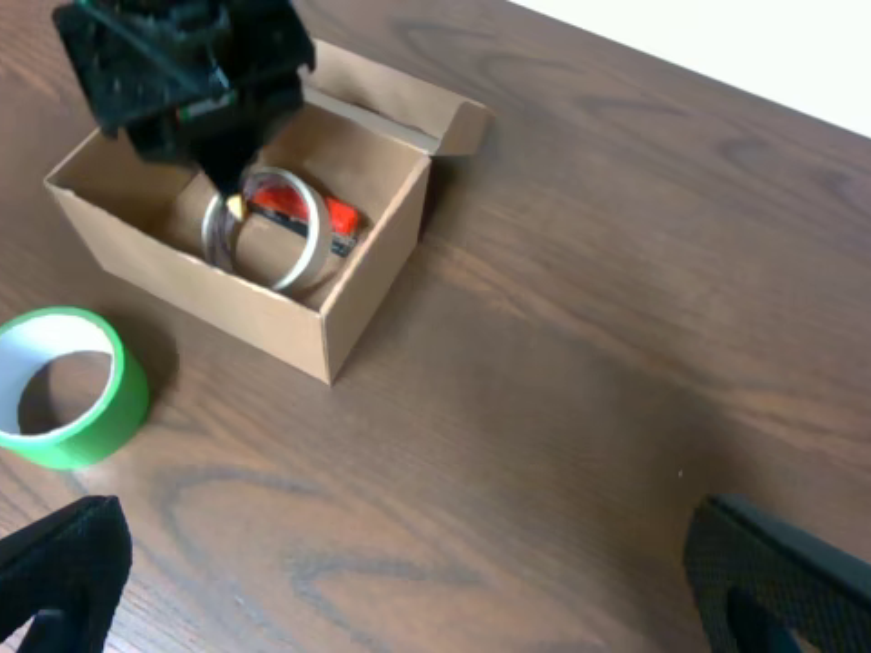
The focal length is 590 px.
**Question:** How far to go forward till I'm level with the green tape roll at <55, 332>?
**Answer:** 0.262 meters

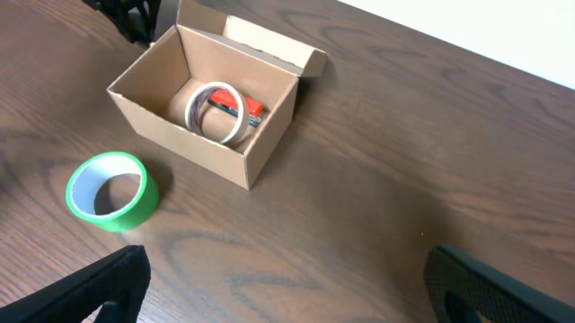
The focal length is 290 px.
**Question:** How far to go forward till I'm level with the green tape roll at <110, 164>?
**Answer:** 0.261 meters

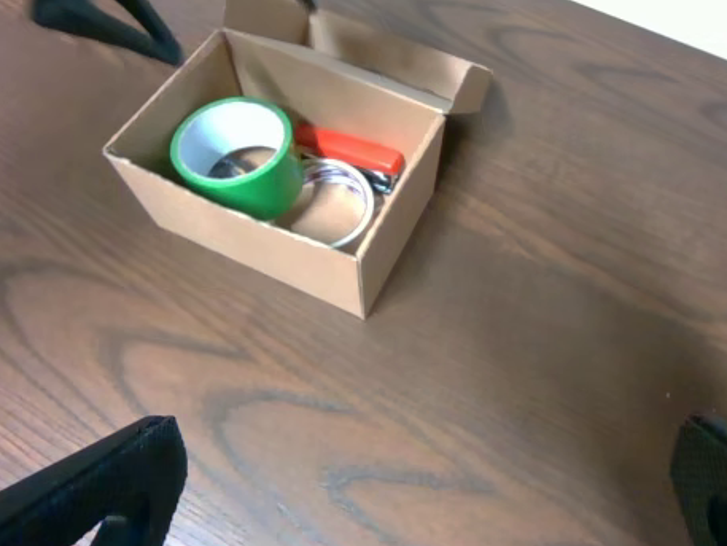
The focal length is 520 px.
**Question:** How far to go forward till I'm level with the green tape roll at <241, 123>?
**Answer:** 0.339 meters

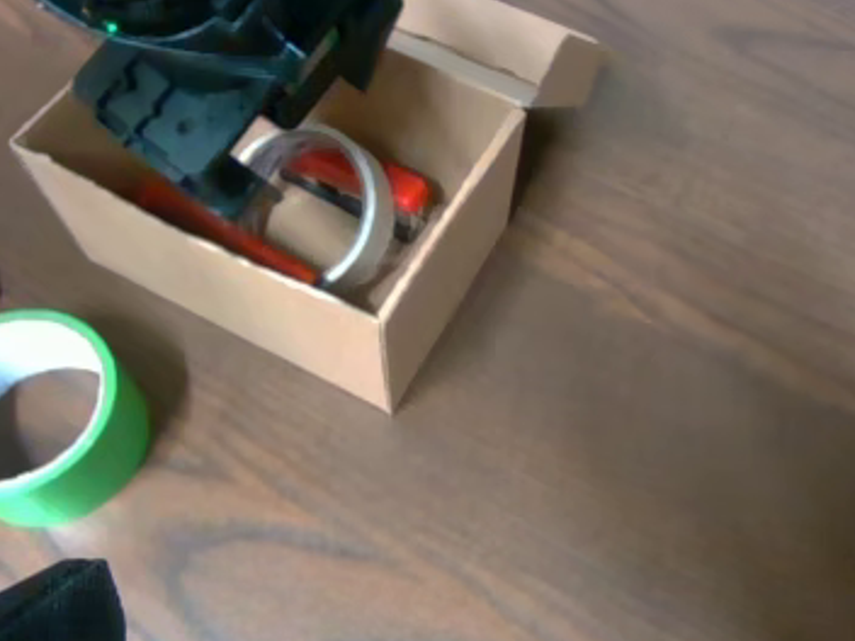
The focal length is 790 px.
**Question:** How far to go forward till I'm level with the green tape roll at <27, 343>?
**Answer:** 0.263 meters

